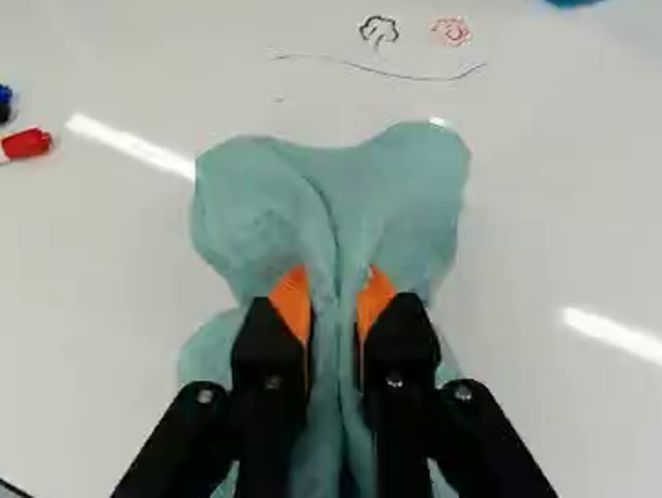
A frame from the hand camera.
What's the range from the camera to the point at (619, 96)? No need to be exact. Tell me briefly. -> The point at (619, 96) sits 34 centimetres from the camera.
Let me know the depth of the point at (609, 169). No need to be exact. Answer in a sentence. -> In this image, the depth of the point at (609, 169) is roughly 31 centimetres.
Could you estimate how much farther the point at (628, 237) is from the camera than the point at (567, 398)? No need to be exact. Answer in a sentence. -> The offset in depth of the point at (628, 237) relative to the point at (567, 398) is 4 centimetres.
Distance of the point at (37, 264) from the lens? No need to be exact. Tell me briefly. -> The point at (37, 264) is at a depth of 28 centimetres.
